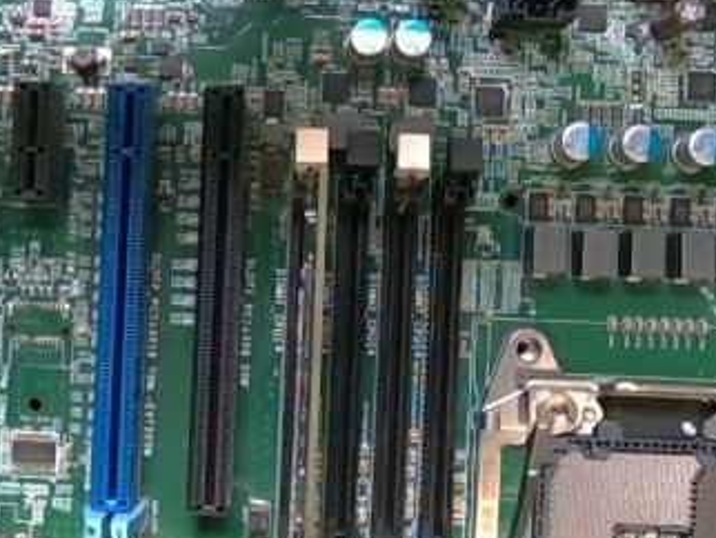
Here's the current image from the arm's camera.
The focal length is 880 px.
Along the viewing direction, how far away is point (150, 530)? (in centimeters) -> 18.7 centimeters, roughly.
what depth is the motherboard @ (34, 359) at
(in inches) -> Looks like 7.3 inches.
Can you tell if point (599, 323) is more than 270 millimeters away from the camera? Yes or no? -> no
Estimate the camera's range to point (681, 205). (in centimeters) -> About 20.2 centimeters from the camera.
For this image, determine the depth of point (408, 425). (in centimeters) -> 19.3 centimeters from the camera.
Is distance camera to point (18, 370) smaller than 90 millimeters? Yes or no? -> no
